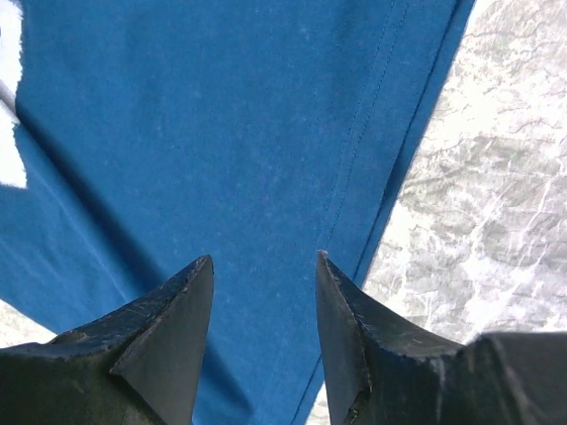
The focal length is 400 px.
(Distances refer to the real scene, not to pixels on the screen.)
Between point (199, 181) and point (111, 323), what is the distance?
160 mm

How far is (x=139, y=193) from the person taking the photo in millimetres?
258

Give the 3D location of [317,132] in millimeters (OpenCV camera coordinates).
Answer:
(17, -40, 202)

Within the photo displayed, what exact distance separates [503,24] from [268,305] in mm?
185

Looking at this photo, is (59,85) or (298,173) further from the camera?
(59,85)

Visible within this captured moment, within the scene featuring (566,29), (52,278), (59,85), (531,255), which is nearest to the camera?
(566,29)

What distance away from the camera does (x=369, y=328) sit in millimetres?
82

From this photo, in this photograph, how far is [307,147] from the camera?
207mm

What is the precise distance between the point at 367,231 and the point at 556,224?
8.3 cm

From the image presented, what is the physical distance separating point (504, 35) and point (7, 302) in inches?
16.66

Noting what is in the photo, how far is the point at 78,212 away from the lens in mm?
276

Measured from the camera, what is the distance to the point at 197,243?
25.1 cm

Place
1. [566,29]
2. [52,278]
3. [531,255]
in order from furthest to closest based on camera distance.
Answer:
[52,278], [531,255], [566,29]

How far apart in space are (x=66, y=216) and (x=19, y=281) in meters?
0.10

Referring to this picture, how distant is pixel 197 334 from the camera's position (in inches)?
4.73

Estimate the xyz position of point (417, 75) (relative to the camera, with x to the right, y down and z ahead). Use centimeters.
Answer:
(6.0, -6.2, 17.9)

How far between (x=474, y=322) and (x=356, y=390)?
153 mm

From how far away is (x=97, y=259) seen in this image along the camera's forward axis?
0.950 feet

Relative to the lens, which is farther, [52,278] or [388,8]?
[52,278]

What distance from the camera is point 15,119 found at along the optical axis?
28.1 centimetres

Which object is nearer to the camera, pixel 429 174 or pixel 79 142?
pixel 429 174

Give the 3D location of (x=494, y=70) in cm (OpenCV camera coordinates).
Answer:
(8.9, -6.0, 16.9)

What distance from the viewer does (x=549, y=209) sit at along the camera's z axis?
174 millimetres
